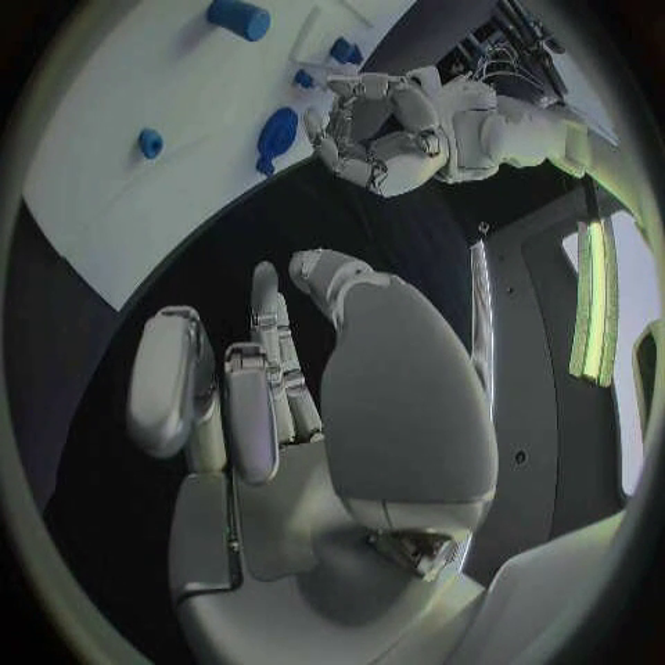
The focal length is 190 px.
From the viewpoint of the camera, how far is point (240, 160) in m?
0.171

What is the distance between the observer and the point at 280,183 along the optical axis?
29.0 centimetres

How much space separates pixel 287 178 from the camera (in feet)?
0.987

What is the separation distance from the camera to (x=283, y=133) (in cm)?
17.4

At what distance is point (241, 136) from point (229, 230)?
11.0 centimetres

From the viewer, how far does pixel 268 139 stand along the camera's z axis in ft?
0.556

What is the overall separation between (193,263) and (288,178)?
21.9 cm

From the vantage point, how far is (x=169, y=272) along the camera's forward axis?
17.4 cm

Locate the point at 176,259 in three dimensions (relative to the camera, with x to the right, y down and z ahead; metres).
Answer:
(-0.186, -0.071, 0.178)

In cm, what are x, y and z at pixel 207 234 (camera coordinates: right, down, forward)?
(-15.9, -10.2, 20.3)

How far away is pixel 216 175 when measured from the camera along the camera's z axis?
156mm

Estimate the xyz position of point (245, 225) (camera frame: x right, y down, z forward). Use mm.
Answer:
(-123, -128, 247)

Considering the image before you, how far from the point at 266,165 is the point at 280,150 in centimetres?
2.5

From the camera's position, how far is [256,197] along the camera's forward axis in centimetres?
25.6

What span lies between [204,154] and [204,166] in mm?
14

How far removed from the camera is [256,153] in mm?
187
